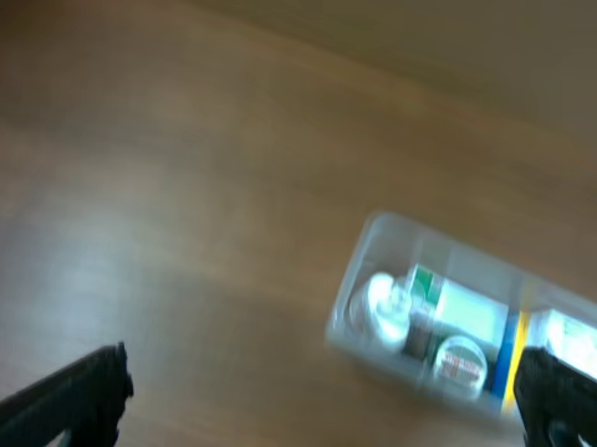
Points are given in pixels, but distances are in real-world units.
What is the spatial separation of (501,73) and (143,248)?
20.52 inches

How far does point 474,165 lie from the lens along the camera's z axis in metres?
0.568

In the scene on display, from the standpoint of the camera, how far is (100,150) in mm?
487

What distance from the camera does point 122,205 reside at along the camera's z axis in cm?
46.3

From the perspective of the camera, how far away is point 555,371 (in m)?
0.076

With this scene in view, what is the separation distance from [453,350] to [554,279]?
0.666 ft

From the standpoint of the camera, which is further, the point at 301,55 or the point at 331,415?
the point at 301,55

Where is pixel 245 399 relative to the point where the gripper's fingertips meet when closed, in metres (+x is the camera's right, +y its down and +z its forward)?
(-0.057, 0.139, 0.304)

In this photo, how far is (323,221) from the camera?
49.3 centimetres

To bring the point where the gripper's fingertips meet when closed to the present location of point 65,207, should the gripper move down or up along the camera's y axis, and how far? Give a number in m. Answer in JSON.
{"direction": "up", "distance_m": 0.051}

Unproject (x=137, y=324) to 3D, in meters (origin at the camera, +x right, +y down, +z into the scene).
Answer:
(-0.160, 0.101, 0.413)

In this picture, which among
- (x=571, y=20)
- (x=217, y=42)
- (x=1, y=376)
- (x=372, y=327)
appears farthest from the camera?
(x=217, y=42)

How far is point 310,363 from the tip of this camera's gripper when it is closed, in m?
0.345

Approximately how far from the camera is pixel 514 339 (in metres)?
0.430

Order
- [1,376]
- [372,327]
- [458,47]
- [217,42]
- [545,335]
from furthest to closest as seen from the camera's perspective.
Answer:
[217,42] > [458,47] > [545,335] > [1,376] > [372,327]

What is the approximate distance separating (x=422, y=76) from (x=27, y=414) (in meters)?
0.622

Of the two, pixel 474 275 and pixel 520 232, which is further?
pixel 520 232

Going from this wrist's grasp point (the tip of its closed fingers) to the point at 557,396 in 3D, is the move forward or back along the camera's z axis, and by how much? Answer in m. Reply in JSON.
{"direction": "back", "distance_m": 0.021}

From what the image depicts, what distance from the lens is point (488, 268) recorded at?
49.1 centimetres

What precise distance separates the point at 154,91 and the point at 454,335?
0.475 meters

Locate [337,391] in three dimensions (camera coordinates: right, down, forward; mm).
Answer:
(41, 174, 413)

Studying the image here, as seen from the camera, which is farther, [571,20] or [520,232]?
[520,232]

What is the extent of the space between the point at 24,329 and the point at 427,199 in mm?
472

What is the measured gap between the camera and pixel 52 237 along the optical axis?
43.7 centimetres

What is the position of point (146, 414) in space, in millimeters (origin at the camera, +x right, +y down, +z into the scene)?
(-141, 177, 382)

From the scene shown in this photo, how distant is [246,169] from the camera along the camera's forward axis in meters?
0.508

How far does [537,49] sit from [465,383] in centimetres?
42.7
